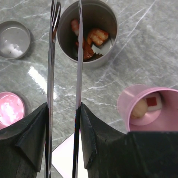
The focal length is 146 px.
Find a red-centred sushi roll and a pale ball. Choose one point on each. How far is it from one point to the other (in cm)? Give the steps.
Red-centred sushi roll: at (152, 102), depth ≈ 33.6 cm
Pale ball: at (138, 109), depth ≈ 32.2 cm
Gap across the image ≈ 4.2 cm
Depth gap = 33.6 − 32.2 = 1.4 cm
Distance = √(gap across the image² + depth gap²) = √(4.2² + 1.4²) = 4.4 cm
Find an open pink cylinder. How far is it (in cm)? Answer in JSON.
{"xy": [169, 111], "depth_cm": 30.9}
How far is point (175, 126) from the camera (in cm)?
27.0
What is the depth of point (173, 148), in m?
0.031
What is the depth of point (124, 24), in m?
0.368
